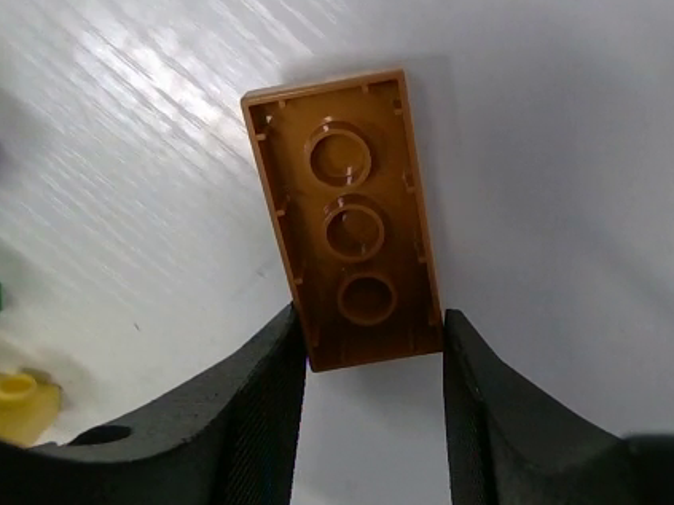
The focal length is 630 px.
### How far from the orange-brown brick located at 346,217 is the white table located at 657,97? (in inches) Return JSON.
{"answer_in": 2.8}

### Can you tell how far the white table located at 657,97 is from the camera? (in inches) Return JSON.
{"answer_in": 5.0}

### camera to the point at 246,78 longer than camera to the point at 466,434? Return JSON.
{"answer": true}

